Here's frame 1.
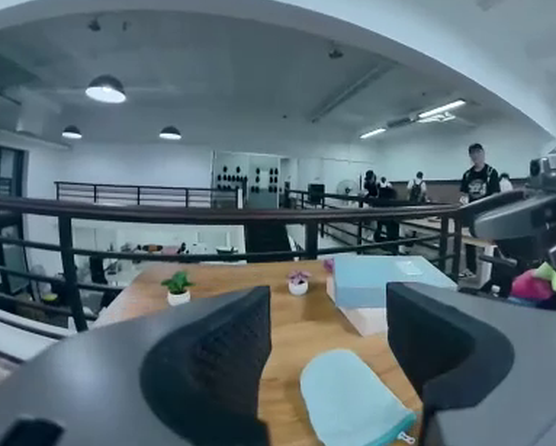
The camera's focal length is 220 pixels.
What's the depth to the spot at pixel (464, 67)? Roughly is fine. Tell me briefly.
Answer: It's about 111 cm away.
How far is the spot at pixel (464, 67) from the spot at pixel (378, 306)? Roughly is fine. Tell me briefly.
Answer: Best guess: 205 cm.
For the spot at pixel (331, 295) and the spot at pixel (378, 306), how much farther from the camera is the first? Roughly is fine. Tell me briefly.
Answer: About 18 cm further away.
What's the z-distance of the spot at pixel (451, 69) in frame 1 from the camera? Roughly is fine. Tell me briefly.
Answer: Approximately 110 cm.
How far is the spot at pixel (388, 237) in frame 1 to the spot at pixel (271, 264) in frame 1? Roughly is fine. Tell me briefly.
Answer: Just about 204 cm.
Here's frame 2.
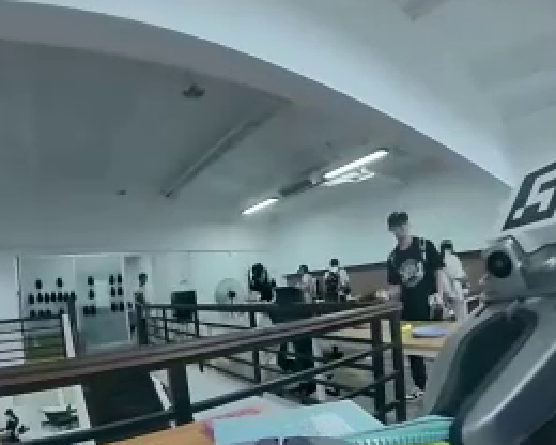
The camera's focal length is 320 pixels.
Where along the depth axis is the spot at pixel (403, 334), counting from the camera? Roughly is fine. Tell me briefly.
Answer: 196 cm from the camera.
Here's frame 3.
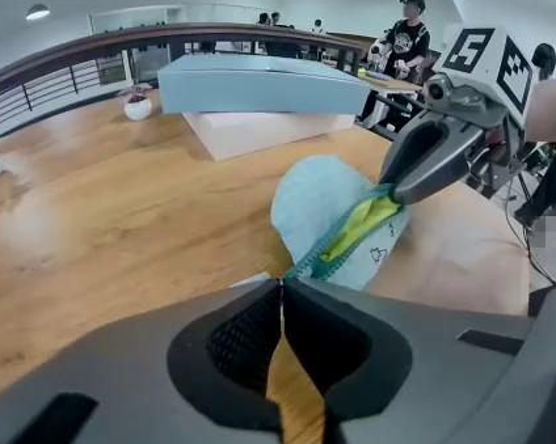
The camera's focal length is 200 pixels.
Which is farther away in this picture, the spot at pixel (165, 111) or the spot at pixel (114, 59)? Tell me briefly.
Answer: The spot at pixel (114, 59) is farther.
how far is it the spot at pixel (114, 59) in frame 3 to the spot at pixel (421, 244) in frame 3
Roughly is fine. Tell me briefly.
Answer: roughly 704 cm
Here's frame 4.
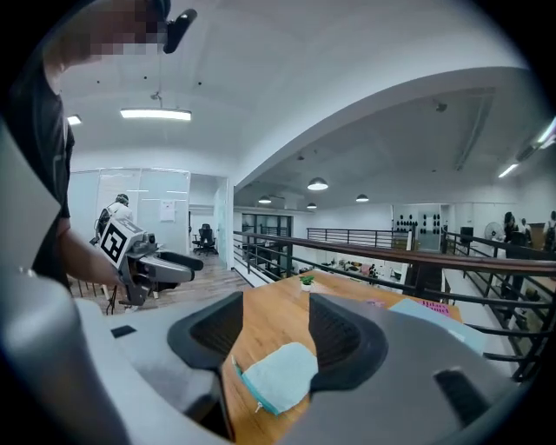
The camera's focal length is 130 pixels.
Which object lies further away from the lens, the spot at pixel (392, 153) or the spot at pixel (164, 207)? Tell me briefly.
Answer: It would be the spot at pixel (392, 153).
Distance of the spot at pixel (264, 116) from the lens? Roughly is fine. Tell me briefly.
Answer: 190 cm or so.
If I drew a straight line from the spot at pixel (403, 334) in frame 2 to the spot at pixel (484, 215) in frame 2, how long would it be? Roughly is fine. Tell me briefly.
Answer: approx 365 cm
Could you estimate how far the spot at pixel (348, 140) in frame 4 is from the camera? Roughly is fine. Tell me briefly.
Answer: It's 274 cm away.
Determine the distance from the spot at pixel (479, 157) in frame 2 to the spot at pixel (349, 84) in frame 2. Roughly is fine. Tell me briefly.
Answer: Just about 199 cm.
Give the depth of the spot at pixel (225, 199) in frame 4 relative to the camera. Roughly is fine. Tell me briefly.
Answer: Depth: 304 cm.
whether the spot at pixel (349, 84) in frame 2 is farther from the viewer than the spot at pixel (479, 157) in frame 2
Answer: no
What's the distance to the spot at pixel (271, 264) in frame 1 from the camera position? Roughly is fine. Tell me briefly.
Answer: The depth is 100 cm.
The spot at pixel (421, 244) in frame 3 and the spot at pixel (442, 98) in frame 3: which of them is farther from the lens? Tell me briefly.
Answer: That would be the spot at pixel (421, 244) in frame 3.
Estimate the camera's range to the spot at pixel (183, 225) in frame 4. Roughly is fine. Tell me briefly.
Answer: It's roughly 247 cm from the lens.
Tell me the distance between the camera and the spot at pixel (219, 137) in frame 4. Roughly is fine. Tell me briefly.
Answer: That's 270 cm.
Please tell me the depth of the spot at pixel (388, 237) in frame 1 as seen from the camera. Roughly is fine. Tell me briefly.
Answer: About 251 cm.
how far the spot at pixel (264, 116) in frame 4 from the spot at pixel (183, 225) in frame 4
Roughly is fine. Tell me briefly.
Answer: It's about 268 cm.
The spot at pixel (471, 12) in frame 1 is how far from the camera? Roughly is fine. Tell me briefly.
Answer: I'd say 105 cm.
